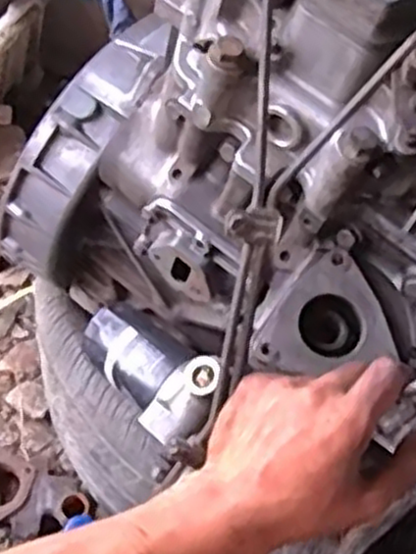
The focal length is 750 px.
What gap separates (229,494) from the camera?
42.7 centimetres

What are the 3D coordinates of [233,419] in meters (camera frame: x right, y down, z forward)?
(0.014, 0.082, 0.450)

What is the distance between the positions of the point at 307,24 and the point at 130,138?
19.4 centimetres

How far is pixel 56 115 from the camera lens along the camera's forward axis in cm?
69.1

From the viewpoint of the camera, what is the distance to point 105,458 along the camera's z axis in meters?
0.798

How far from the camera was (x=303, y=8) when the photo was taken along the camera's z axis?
0.476 metres

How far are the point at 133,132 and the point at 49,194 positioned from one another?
15.3 cm

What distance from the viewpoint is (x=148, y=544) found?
393mm

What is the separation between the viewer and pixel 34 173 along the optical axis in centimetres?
71.5

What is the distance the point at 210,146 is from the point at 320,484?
0.885ft

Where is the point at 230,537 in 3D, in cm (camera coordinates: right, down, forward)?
(1.1, 13.6, 41.4)

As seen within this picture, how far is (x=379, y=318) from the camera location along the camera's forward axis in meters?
0.546

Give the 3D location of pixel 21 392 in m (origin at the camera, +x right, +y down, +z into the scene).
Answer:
(-0.235, 0.144, 0.950)

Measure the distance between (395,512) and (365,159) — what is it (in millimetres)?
335

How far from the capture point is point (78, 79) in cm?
68.9

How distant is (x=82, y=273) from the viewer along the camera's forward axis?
826mm

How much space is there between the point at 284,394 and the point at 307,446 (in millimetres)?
30
